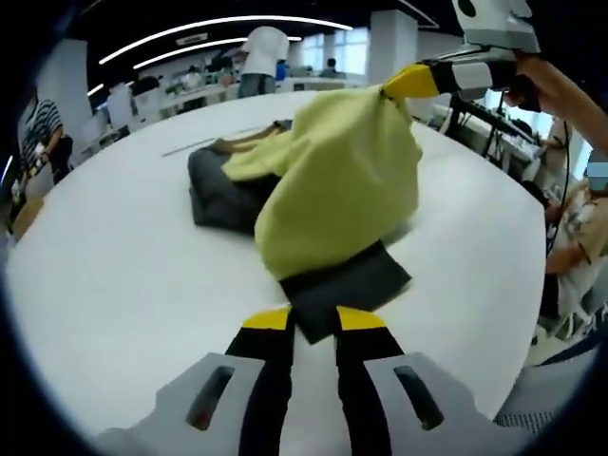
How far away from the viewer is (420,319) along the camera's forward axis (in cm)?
11.4

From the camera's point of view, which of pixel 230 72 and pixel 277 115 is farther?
pixel 230 72

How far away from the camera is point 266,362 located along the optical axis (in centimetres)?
6.1

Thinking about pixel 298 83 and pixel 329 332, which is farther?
pixel 298 83

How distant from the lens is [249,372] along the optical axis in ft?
0.174

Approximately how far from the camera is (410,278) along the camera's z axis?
13.7 cm

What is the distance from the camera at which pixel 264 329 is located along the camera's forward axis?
8.5 cm

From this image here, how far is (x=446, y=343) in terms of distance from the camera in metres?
0.098

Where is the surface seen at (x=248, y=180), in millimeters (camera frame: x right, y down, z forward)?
(-57, -40, 172)

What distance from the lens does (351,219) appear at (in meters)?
0.135

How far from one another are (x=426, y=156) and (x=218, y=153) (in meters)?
0.364

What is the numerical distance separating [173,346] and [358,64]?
5207 millimetres

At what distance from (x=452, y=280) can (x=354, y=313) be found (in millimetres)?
101

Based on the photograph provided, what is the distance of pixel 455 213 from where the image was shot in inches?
8.00

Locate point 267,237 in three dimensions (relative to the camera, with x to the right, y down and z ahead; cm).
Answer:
(-2.7, 0.8, 11.9)

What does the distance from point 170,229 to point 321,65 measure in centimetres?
564.7

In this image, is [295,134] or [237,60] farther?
[237,60]

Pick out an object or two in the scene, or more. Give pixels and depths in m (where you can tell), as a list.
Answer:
- white round table (124, 276)
- yellow garment (337, 180): 0.120 m
